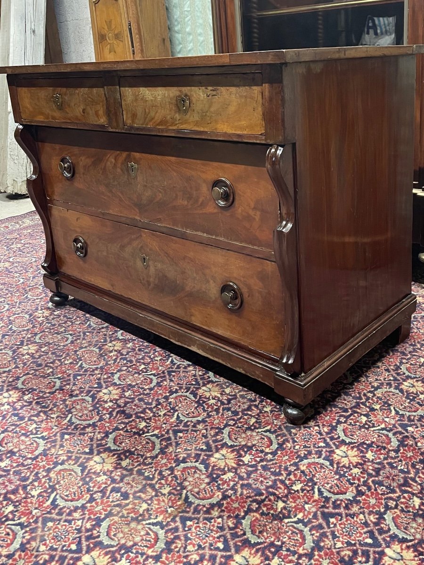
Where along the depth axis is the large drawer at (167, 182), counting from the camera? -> roughly 8.1 ft
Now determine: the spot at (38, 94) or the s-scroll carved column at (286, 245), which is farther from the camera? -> the spot at (38, 94)
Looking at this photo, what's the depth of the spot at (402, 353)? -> roughly 8.7 ft
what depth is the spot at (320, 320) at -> roughly 7.6 ft
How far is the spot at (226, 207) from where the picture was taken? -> roughly 7.6 ft
